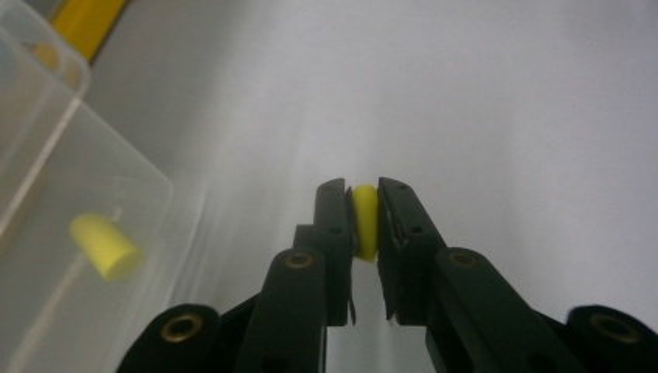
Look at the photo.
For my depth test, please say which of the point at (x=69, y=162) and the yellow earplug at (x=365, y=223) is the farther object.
The point at (x=69, y=162) is the farther one.

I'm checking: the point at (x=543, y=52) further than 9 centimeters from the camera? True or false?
true

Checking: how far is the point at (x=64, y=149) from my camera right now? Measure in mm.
I'd say 152 millimeters.

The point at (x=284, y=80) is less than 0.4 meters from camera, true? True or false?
true

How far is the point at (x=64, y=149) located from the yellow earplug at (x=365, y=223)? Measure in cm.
They're about 14.6 centimeters apart.

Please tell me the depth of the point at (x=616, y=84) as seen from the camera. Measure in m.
It's about 0.171 meters away.

